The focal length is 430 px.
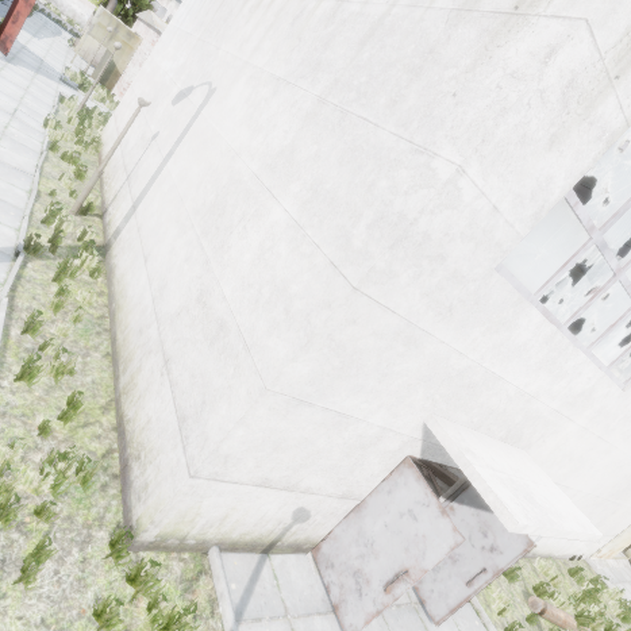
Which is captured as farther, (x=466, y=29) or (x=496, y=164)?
(x=466, y=29)

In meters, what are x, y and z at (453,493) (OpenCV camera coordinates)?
(2.41, 3.11, 8.27)

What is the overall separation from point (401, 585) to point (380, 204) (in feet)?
15.9

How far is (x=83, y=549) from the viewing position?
4.68 metres

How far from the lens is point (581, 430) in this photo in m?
8.74

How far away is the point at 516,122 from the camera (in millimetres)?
3603

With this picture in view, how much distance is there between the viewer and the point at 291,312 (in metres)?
4.45

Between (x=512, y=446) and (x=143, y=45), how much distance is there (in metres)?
28.4

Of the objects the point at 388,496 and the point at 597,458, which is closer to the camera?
the point at 388,496

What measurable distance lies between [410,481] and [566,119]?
479cm

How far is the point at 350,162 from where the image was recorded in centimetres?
463

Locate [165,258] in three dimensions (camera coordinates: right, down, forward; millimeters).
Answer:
(-2584, -996, 7170)

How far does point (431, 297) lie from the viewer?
4.54m

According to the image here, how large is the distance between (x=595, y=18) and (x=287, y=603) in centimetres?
714

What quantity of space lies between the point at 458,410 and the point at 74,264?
7.15 meters

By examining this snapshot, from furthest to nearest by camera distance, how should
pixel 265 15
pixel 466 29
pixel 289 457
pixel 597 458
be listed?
pixel 597 458, pixel 265 15, pixel 289 457, pixel 466 29

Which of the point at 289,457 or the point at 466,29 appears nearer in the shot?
the point at 466,29

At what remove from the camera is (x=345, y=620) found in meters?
6.32

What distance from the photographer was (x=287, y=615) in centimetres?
595

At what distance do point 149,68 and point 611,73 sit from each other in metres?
15.2

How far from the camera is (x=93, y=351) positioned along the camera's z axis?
701cm

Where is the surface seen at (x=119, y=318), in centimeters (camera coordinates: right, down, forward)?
(-357, 2, 763)

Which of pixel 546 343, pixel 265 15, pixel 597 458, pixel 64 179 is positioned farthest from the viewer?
pixel 64 179
